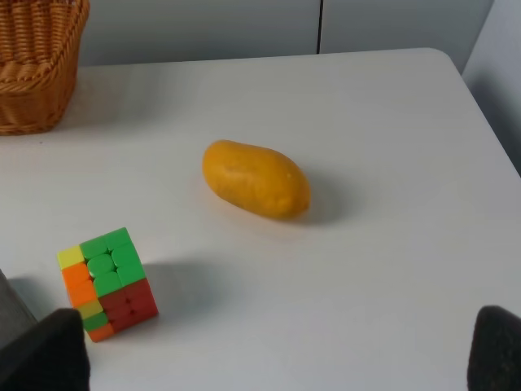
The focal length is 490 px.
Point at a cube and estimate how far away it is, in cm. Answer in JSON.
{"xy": [112, 281], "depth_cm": 35.4}
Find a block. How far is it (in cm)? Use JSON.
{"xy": [10, 303], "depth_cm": 38.3}
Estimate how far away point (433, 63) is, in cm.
63.2
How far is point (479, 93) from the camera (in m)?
0.72
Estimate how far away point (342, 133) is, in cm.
54.7
